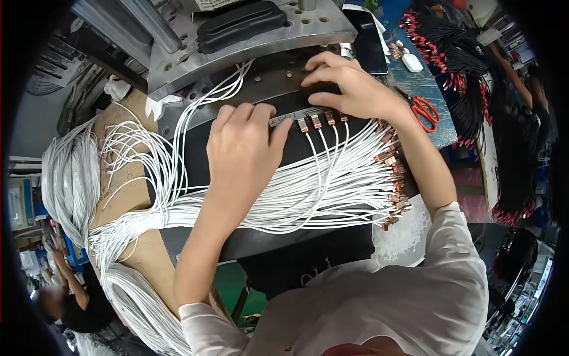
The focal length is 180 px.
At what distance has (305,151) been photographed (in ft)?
0.97

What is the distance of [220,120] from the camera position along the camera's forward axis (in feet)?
0.63

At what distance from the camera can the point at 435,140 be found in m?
0.30

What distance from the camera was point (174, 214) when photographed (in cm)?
27.0

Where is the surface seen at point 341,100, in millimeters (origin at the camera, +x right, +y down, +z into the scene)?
(78, -118, 229)

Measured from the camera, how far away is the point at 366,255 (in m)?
0.48

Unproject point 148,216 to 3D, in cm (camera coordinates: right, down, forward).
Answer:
(-26.4, 6.0, 27.2)

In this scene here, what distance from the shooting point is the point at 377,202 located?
29.6 centimetres

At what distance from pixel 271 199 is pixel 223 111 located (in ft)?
0.49

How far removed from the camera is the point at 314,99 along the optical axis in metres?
0.26

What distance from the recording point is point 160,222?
0.26 m

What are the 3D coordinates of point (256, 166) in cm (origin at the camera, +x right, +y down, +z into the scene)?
(-3.2, -1.9, 19.0)

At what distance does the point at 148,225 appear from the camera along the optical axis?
0.27 metres
